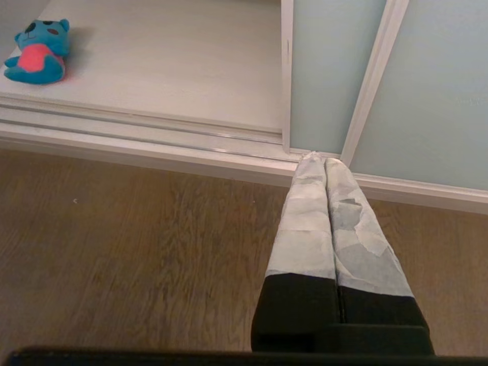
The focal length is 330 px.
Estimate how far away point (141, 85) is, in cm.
77.1
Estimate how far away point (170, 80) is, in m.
0.780
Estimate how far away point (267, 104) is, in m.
0.760
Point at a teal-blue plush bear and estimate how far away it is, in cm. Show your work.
Position in the image: (36, 67)
Edge pixels: (36, 84), (37, 20)
Apparent size = √((37 - 36)² + (84 - 20)²) = 64 px
Real size ≈ 14.1 cm
Distance from the camera = focal length × real size / apparent size = 330 × 14.1 / 64 = 72.7 cm
